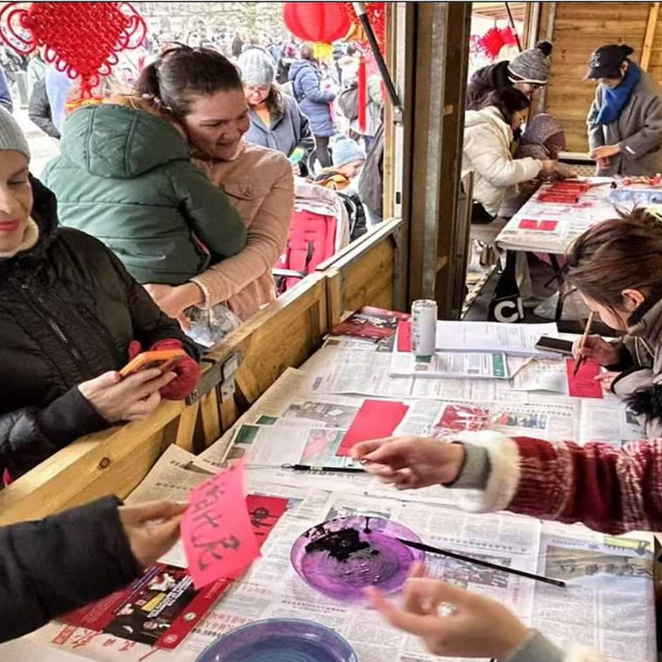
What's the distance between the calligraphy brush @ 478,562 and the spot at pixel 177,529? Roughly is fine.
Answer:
The distance is about 469 mm.
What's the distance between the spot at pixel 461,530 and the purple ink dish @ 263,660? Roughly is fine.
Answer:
The distance is about 367 mm.
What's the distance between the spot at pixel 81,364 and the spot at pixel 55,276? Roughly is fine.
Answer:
The distance is about 141 mm.
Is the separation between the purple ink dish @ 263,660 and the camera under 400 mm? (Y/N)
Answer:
N
